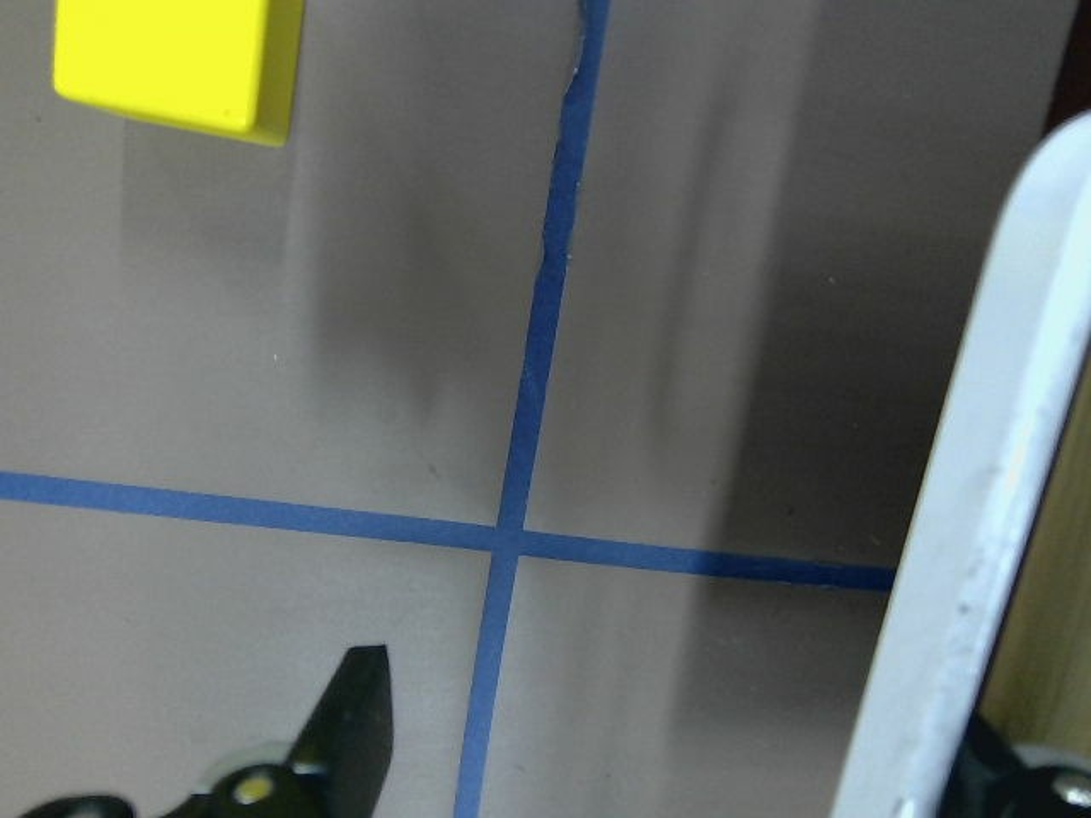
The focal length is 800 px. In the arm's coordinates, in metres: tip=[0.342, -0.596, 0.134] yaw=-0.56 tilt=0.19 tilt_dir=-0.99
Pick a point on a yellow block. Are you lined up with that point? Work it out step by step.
Yellow block: pixel (207, 67)
Where the gripper would land: (534, 410)
Error right in the image ≈ -0.086 m
Error up in the image ≈ 0.110 m
Image right, in the arm's axes = (cos(yaw), sin(yaw)) = (cos(-0.56), sin(-0.56)) = (0.847, -0.531)
Image up, in the arm's axes = (-sin(yaw), cos(yaw)) = (0.531, 0.847)
Move = error right × image right + error up × image up = -0.086 × (0.847, -0.531) + 0.110 × (0.531, 0.847) = (-0.014, 0.139) m
New position = tip + move = (0.342, -0.596) + (-0.014, 0.139) = (0.328, -0.457) m
Length of the move = √((-0.014)² + 0.139²) = 0.140 m
Lined up (within 0.02 m)? 0.140 ≥ 0.02, so no
